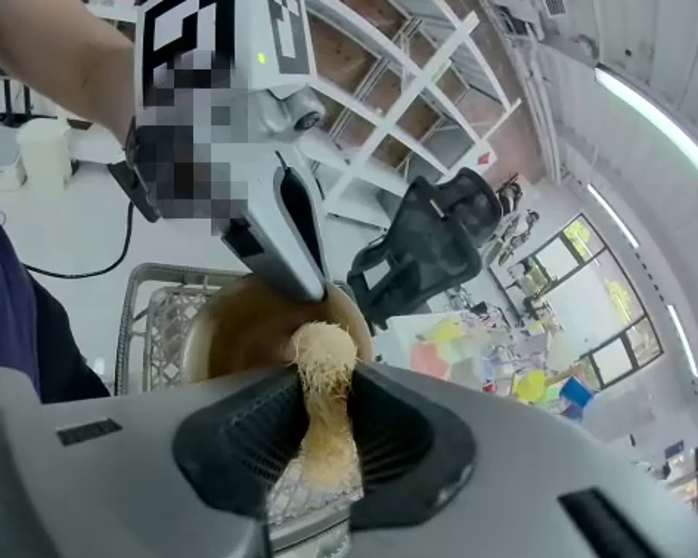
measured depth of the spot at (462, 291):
2.6 metres
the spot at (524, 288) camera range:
3.3 metres
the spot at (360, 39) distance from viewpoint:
1.0 metres
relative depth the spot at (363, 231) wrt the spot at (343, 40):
1.1 metres
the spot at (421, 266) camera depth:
0.9 metres
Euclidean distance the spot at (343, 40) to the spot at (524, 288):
4.2 metres
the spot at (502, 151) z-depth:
2.2 metres
